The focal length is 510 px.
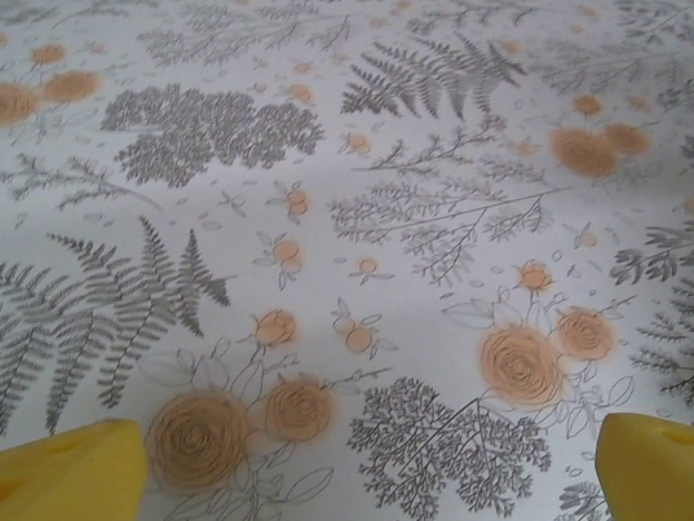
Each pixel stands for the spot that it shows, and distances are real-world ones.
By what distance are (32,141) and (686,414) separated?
1.211ft

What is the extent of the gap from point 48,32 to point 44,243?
186 mm

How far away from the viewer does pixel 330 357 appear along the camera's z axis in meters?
0.23

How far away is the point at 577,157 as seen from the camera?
32.9cm

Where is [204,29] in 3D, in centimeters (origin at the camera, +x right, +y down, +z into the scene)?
(-10.4, -16.9, 36.8)

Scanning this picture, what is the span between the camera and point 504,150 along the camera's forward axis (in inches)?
12.78

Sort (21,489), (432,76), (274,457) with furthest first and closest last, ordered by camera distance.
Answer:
(432,76), (274,457), (21,489)

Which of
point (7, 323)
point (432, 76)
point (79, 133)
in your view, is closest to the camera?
point (7, 323)

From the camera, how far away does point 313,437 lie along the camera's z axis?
0.684 ft

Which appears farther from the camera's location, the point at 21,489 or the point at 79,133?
the point at 79,133

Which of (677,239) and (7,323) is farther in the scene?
(677,239)

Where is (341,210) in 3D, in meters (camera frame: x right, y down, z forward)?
(-0.003, -0.028, 0.281)

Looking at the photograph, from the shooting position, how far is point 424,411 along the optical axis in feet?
0.72

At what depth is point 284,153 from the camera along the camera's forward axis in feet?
0.99

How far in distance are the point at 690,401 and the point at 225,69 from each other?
335mm

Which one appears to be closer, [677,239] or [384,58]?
[677,239]

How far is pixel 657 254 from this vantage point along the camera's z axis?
28.6cm

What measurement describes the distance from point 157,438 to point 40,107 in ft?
0.72

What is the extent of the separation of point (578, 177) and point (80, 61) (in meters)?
0.33

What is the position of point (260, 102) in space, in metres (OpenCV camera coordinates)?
(-0.056, -0.102, 0.326)

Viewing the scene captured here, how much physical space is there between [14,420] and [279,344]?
10.8cm

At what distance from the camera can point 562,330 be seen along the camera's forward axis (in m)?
0.25

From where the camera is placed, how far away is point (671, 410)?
231 millimetres
